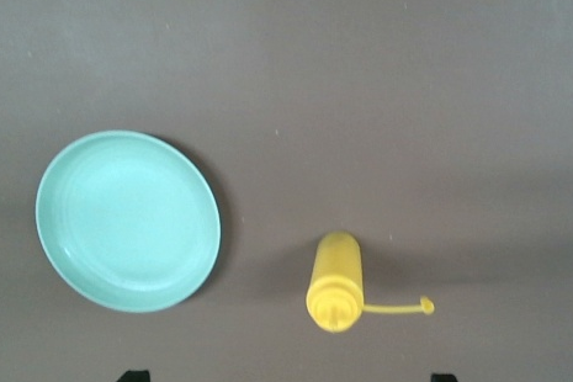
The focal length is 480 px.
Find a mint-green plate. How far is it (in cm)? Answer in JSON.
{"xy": [127, 213], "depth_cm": 52.1}
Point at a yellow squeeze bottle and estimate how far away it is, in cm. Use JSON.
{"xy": [335, 295], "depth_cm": 38.2}
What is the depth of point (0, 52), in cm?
48.8
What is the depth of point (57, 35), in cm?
48.2
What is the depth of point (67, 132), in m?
0.506
